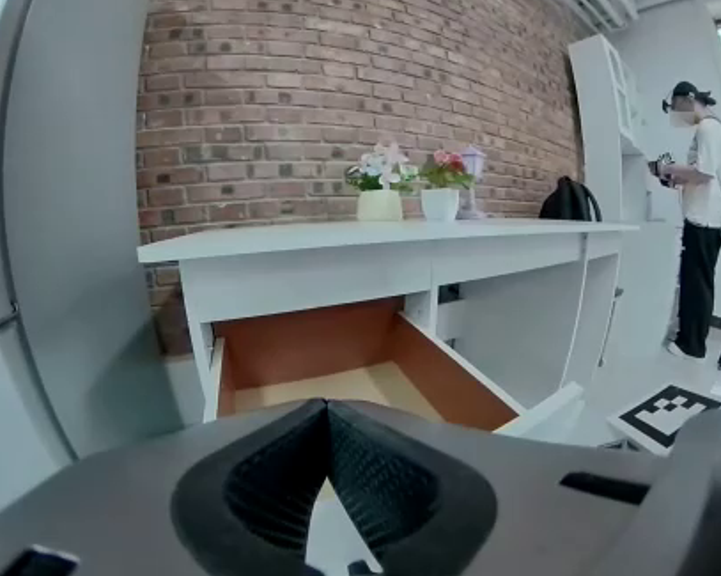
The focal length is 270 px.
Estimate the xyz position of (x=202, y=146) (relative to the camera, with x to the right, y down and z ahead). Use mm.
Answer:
(-459, -418, 649)

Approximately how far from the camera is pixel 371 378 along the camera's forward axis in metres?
0.417

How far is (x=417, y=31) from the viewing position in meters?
0.824

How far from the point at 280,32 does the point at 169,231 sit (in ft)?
2.448

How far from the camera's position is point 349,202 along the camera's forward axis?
2.900 feet

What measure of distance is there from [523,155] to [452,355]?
1375mm

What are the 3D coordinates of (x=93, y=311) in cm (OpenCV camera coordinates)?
(-46.2, 4.9, 34.0)

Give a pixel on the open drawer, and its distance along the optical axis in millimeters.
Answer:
[300, 346], 376 millimeters

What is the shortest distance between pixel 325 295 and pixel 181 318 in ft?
2.196

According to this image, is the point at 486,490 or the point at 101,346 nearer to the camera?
the point at 486,490

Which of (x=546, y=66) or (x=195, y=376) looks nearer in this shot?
(x=195, y=376)

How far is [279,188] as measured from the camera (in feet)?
2.544

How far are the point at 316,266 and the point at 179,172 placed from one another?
2.170 feet

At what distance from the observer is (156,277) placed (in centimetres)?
67.7

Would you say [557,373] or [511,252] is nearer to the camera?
[511,252]

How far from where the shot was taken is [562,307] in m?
0.672

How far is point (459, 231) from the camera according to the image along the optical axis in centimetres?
30.5

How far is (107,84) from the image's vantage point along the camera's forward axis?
1.057 feet
